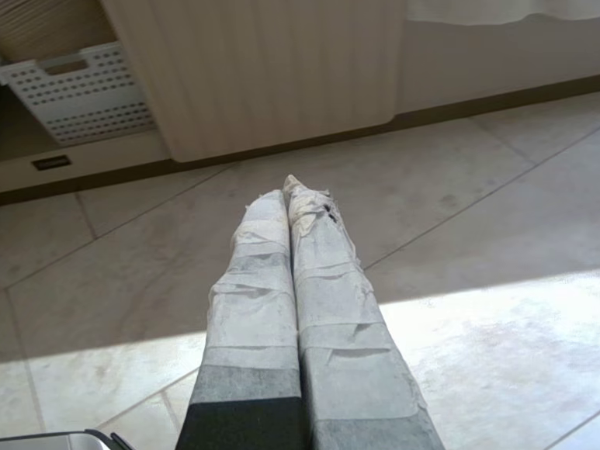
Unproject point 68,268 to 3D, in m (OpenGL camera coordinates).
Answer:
(-0.425, -0.080, -0.868)

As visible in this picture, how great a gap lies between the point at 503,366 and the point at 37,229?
84.4 centimetres

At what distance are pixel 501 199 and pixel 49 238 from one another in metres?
0.817

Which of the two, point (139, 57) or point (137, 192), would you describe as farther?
point (137, 192)

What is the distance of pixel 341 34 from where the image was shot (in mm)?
750

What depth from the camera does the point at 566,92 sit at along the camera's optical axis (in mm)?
956

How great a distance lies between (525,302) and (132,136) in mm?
698

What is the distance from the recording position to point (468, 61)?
2.792ft

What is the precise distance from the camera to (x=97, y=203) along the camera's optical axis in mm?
951

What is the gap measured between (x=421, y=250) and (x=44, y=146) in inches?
28.88

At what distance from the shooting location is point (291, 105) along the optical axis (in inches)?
33.37

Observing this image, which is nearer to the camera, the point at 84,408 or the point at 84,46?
the point at 84,408

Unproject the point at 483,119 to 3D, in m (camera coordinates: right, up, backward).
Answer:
(0.335, 0.196, -0.959)

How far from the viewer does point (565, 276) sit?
0.765m

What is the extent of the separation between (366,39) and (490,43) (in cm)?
21.5

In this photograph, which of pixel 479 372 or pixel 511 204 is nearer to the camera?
pixel 479 372

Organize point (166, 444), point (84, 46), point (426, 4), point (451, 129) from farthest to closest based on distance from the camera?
point (451, 129) → point (84, 46) → point (426, 4) → point (166, 444)

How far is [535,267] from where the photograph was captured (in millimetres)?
777

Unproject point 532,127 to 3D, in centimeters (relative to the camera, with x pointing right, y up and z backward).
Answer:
(41.2, 17.4, -93.7)

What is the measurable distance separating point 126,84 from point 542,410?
797 mm

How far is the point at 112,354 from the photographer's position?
2.510 feet

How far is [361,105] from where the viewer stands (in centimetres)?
87.3

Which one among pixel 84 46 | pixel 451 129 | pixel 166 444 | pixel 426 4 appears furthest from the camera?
pixel 451 129
